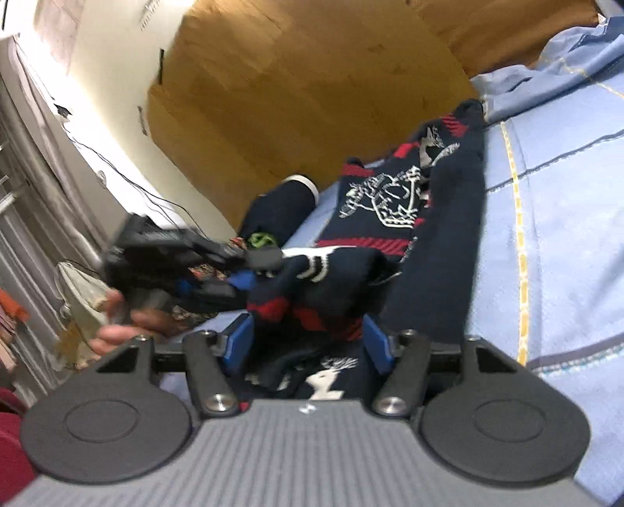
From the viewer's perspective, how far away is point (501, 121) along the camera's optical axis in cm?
26.7

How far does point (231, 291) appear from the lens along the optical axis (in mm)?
206

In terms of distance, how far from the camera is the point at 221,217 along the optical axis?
0.788m

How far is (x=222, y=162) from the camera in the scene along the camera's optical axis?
0.652 m

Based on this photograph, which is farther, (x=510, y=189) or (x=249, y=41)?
(x=249, y=41)

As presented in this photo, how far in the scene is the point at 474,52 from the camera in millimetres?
288

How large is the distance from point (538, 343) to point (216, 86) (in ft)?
2.120

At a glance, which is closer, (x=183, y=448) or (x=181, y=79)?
(x=183, y=448)

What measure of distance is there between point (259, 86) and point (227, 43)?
12.2cm

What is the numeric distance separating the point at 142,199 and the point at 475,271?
96.7 cm

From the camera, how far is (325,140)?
1.645 ft

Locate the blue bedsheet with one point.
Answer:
(565, 234)

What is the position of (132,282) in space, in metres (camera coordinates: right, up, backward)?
(-0.130, -0.027, -0.200)

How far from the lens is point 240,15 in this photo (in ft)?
1.331

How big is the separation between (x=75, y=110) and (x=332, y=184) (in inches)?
47.18

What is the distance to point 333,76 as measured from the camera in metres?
0.418

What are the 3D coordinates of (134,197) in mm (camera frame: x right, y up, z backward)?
(-545, 169, -856)
